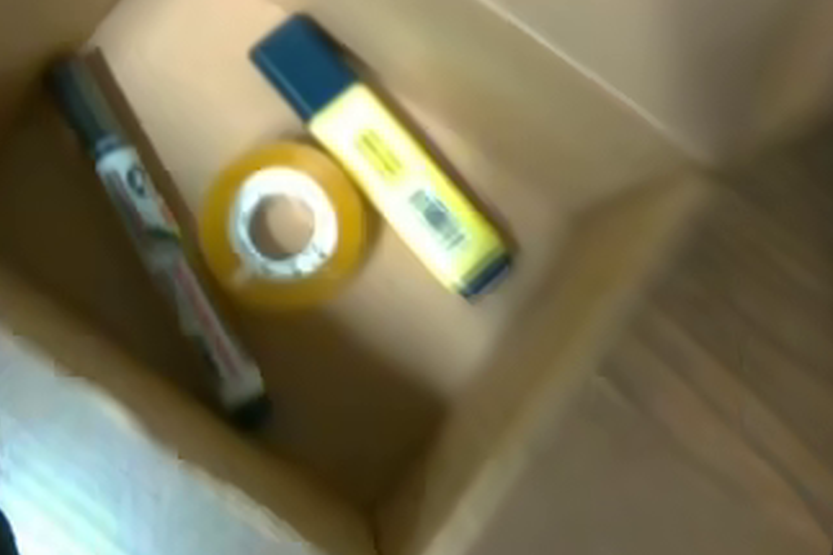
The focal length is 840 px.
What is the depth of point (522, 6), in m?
0.211
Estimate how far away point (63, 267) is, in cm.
28.9
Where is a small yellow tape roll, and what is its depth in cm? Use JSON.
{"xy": [287, 223], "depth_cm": 29.7}
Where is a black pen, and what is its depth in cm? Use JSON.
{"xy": [158, 241], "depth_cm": 28.2}
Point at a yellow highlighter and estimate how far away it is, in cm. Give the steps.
Position in the image: (385, 174)
Edge pixels: (271, 31), (493, 282)
Size in the image = sqrt((493 - 271)^2 + (282 - 31)^2) = 335 px
Physical size: about 11.5 cm
Distance = focal length * physical size / size in the image = 840 * 11.5 / 335 = 28.8 cm
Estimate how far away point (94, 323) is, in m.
0.288
